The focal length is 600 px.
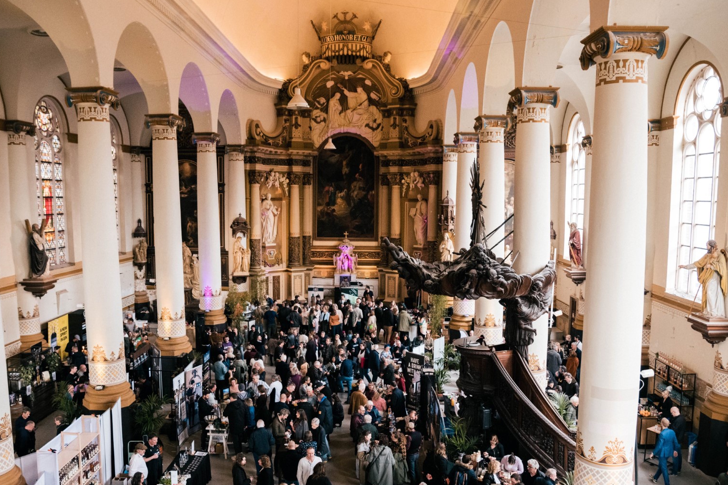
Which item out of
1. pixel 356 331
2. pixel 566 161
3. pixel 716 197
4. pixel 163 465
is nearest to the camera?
pixel 163 465

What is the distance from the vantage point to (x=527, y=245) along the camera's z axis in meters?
11.1

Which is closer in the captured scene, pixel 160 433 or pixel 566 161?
pixel 160 433

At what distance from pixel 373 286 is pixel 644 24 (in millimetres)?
18286

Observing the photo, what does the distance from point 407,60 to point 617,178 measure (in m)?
18.2

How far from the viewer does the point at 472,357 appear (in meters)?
11.2

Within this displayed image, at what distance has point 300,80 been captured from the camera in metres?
23.4

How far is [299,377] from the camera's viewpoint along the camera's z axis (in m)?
11.8

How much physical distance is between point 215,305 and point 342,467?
8619 millimetres

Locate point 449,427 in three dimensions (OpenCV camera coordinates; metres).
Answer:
(1.56, 3.39, 11.04)

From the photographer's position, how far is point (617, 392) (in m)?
6.95

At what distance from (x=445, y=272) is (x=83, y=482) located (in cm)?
636

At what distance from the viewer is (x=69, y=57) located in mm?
10368

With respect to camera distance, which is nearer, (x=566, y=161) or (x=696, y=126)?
(x=696, y=126)

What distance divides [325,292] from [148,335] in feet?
27.0

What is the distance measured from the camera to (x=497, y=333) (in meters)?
13.4

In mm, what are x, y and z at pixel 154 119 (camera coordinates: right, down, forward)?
(-4745, -2789, 13638)

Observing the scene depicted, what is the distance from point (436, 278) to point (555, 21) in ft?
15.4

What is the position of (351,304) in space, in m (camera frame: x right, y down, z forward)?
(-0.42, 2.08, 20.33)

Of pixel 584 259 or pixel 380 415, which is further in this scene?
pixel 584 259

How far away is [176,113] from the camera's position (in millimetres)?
13935

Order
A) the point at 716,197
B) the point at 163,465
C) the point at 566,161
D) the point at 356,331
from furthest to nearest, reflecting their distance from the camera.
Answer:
the point at 566,161 > the point at 356,331 > the point at 716,197 > the point at 163,465

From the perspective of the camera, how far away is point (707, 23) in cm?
1120
